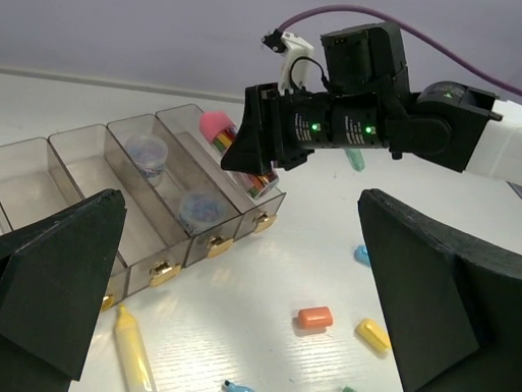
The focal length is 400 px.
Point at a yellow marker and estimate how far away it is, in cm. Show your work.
Pixel: (131, 346)
Opposite edges: (117, 353), (144, 346)
Span in the image = √((144 − 117)² + (353 − 346)²) = 28 px
Physical span ≈ 2.7 cm
Depth = focal length × physical span / span in the image = 400 × 2.7 / 28 = 38.6 cm
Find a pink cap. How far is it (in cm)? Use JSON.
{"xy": [217, 122], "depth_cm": 51.0}
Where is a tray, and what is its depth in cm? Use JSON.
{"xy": [19, 173], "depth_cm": 51.5}
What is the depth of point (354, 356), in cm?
47.6
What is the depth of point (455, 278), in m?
0.08
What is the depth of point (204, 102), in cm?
77.1
